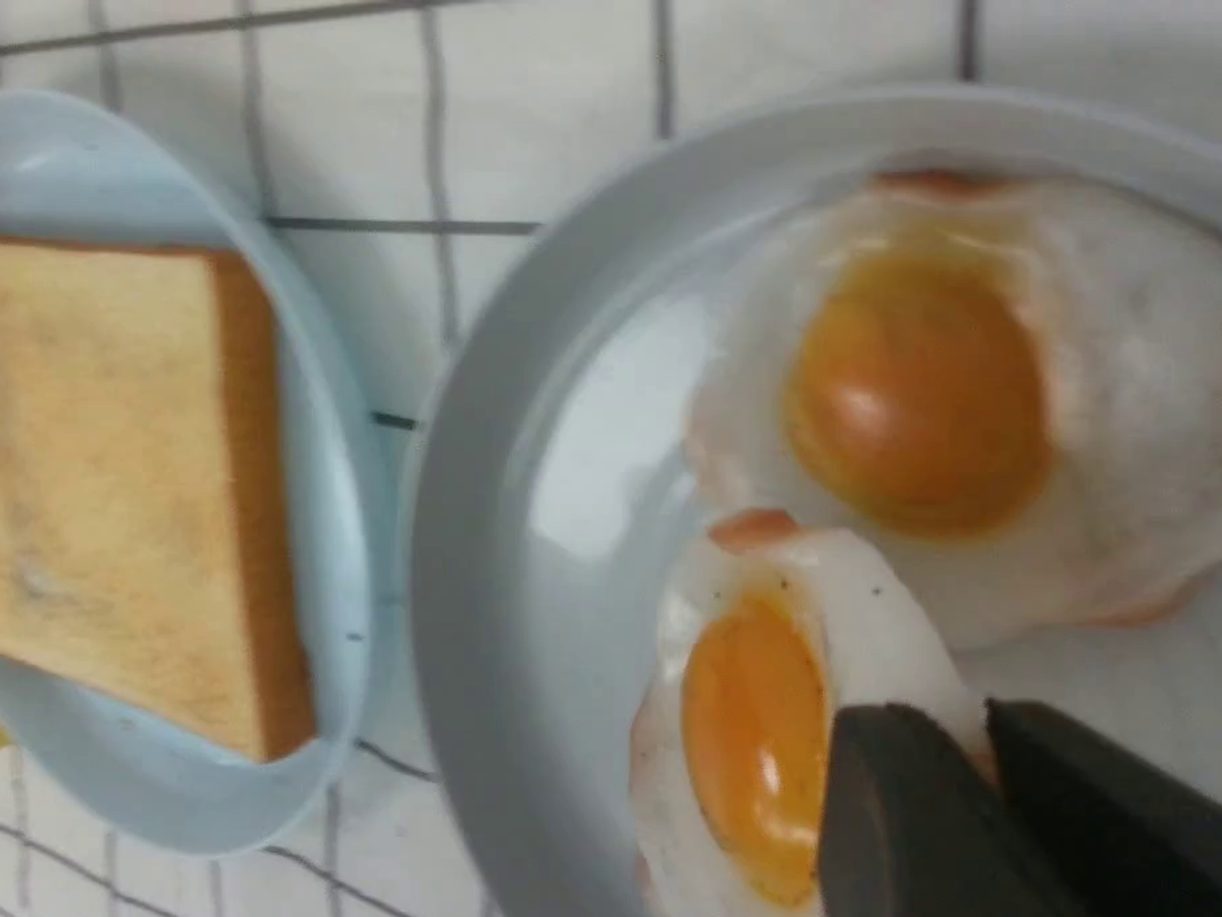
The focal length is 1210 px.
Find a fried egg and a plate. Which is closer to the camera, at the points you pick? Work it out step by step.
Fried egg: pixel (998, 393), depth ≈ 16.7 cm
Plate: pixel (28, 165), depth ≈ 30.3 cm
Depths: 16.7 < 30.3
Closer: fried egg
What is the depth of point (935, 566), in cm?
17.9
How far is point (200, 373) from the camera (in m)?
0.262
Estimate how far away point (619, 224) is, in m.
0.196
